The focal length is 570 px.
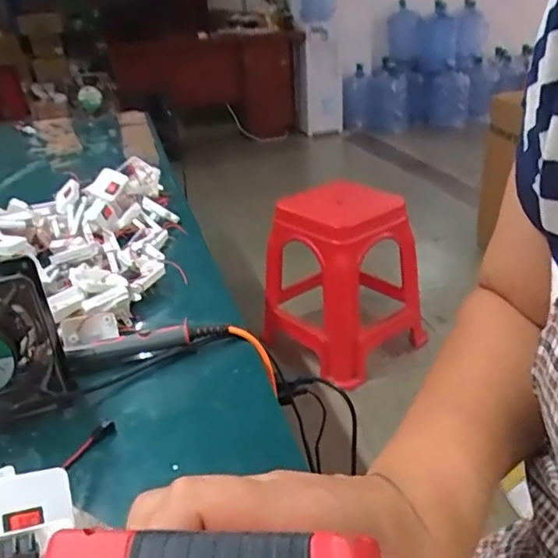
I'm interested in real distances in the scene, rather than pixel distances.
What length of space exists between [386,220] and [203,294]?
990 millimetres

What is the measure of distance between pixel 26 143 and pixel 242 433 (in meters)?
1.14

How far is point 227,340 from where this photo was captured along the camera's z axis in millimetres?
520

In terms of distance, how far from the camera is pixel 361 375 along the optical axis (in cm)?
155.4

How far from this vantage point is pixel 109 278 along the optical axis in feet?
1.87

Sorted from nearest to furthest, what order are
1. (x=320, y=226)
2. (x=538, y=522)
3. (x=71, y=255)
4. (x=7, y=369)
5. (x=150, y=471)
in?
(x=538, y=522)
(x=150, y=471)
(x=7, y=369)
(x=71, y=255)
(x=320, y=226)

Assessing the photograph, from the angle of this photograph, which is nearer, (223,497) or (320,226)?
(223,497)

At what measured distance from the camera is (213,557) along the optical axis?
0.438 feet

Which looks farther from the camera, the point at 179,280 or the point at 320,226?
the point at 320,226

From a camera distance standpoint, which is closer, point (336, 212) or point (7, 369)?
point (7, 369)

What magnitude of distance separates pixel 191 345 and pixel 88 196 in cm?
37.2

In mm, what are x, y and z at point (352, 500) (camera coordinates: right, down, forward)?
(26, 78, 199)

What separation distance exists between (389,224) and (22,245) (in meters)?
1.10

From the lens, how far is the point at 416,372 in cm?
168.5

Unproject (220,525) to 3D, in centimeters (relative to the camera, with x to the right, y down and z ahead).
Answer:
(-1.8, 7.7, 17.7)

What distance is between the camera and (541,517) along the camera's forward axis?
29.7 centimetres

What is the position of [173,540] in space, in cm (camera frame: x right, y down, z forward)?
(-2.5, 6.3, 13.7)

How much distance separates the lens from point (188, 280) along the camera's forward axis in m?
0.62

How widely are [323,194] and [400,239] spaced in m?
0.25

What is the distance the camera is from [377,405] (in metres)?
1.55

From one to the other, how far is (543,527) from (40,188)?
1086mm

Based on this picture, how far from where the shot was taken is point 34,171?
1108 mm

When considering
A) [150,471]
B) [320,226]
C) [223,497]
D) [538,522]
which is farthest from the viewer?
[320,226]
